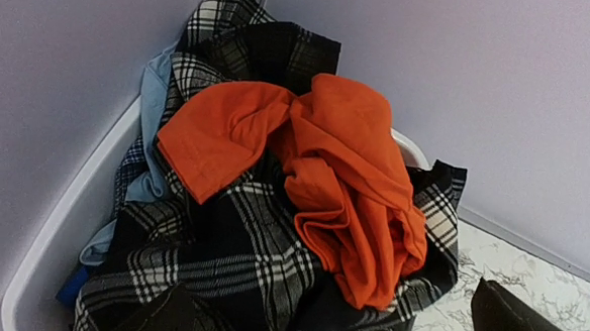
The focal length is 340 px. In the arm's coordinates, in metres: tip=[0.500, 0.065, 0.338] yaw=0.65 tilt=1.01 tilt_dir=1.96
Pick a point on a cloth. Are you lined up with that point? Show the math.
Cloth: pixel (349, 189)
Going straight down, the gripper lands at: (272, 308)
Gap right in the image ≈ 0.045 m
Gap up in the image ≈ 0.074 m
Image right, in the arm's axes = (cos(yaw), sin(yaw)) = (cos(0.65), sin(0.65)) = (0.796, 0.605)
Image up, in the arm's axes = (-sin(yaw), cos(yaw)) = (-0.605, 0.796)
Move = gap right × image right + gap up × image up = 0.045 × (0.796, 0.605) + 0.074 × (-0.605, 0.796) = (-0.009, 0.086) m
Goal = tip + move = (0.500, 0.065) + (-0.009, 0.086) = (0.491, 0.151) m
Length of the move = √((-0.009)² + 0.086²) = 0.086 m
Lined up (within 0.02 m)? 0.086 ≥ 0.02, so no
